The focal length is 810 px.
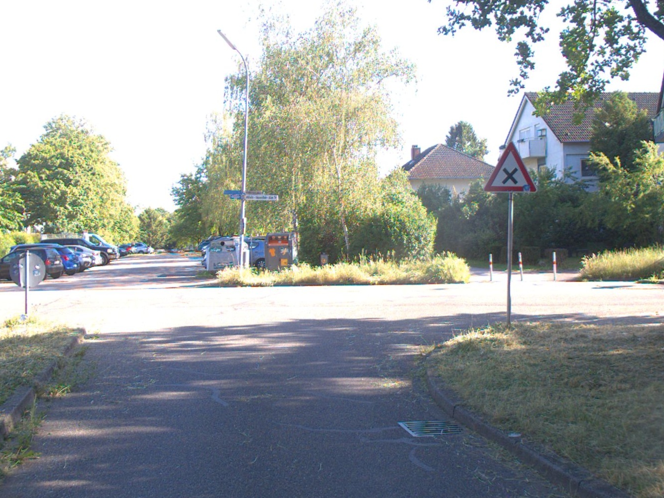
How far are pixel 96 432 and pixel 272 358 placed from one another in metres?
4.26

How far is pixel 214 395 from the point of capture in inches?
335

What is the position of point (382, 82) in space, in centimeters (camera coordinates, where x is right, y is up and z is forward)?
(263, 833, 4239)

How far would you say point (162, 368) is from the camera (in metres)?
10.3

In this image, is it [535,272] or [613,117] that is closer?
[535,272]

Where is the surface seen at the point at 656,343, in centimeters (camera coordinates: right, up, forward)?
(387, -107, 968)

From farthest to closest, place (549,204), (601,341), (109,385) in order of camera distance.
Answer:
1. (549,204)
2. (601,341)
3. (109,385)

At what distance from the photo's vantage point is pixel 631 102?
1875 inches

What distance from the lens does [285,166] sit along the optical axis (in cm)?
4085

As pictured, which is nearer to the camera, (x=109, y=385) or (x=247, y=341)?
(x=109, y=385)

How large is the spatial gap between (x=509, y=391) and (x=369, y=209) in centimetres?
2750

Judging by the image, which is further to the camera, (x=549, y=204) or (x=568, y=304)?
(x=549, y=204)

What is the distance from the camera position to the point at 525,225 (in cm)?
3770

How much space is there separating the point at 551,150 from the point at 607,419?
48869 millimetres

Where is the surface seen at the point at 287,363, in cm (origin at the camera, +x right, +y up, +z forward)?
(-58, -143, 1057)

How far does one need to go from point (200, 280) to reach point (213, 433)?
2756 cm

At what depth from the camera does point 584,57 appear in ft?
44.3

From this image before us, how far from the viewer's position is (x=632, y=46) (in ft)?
43.5

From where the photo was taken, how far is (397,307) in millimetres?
18146

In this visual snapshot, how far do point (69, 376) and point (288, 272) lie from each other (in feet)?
71.1

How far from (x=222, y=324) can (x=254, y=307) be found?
12.0ft

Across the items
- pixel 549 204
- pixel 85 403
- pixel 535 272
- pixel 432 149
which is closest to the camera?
pixel 85 403

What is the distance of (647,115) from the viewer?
47826mm
